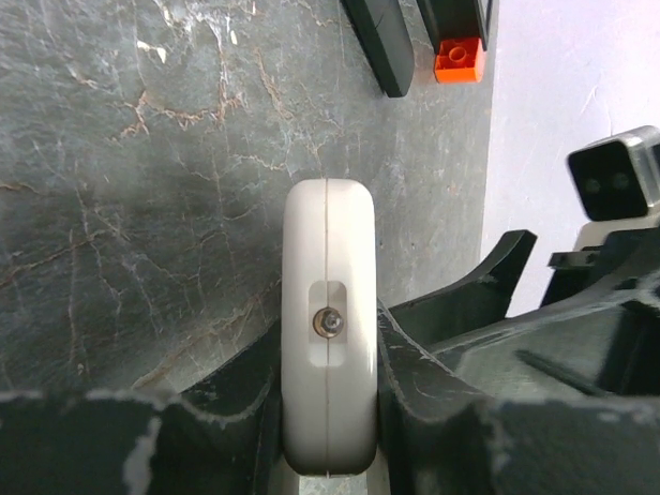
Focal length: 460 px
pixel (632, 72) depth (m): 0.635
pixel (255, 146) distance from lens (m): 0.157
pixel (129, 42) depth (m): 0.108
